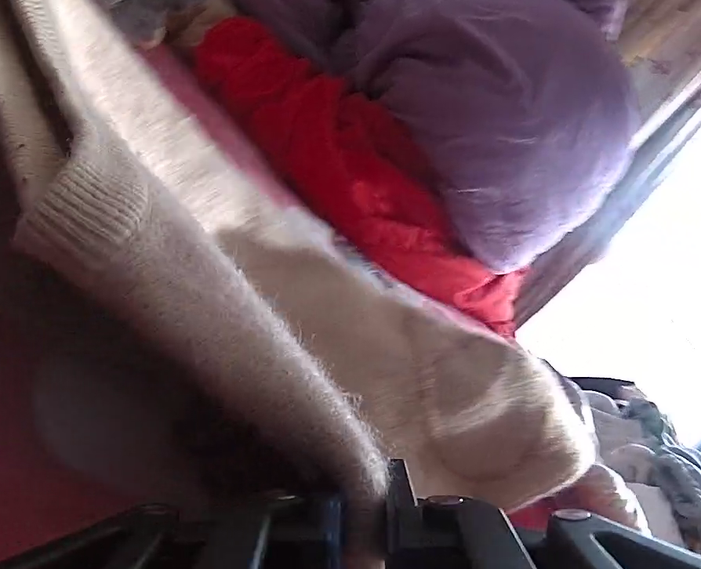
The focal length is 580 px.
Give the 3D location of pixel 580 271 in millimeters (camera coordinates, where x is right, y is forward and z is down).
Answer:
(906, 2185, -62)

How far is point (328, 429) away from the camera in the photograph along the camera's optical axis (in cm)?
11.2

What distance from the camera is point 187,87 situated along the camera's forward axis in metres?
0.667

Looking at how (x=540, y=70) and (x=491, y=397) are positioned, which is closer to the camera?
(x=491, y=397)

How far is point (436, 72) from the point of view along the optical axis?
0.698m

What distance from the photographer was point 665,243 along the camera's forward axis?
10.533 ft

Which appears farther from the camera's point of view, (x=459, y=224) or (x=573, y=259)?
(x=573, y=259)

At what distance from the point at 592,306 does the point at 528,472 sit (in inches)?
129.30

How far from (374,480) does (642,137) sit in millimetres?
2291

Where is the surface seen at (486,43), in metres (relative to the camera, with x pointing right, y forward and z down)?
(0.165, 0.665, -0.300)

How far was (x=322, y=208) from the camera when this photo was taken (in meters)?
0.683

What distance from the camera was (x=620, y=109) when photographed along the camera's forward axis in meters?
0.725

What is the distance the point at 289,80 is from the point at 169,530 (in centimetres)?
72.9

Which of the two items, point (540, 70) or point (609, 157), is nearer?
point (540, 70)

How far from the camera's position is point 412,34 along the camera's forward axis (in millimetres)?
700

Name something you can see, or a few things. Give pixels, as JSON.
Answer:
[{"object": "sweater", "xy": [185, 260]}]

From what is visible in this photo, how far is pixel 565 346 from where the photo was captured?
11.015 ft

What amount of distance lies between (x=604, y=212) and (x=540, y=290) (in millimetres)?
406
